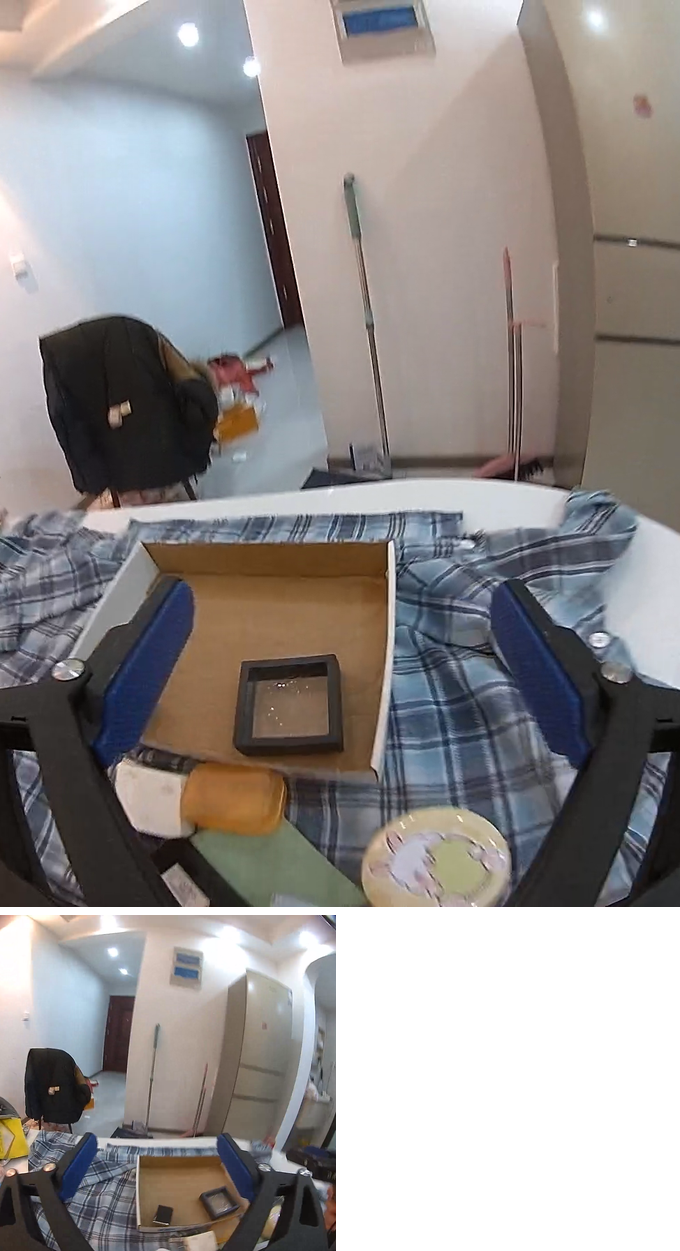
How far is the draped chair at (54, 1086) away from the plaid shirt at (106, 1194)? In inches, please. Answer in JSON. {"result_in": 47.4}
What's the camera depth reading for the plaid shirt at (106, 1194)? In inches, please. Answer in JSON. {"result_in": 9.4}
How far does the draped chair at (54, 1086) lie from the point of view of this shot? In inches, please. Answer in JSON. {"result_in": 42.8}
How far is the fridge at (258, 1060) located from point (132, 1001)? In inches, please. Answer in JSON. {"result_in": 146.6}
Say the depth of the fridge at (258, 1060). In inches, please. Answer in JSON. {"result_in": 44.0}
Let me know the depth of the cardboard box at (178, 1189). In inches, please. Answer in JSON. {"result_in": 11.7}
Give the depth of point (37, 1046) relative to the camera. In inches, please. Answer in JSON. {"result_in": 58.8}
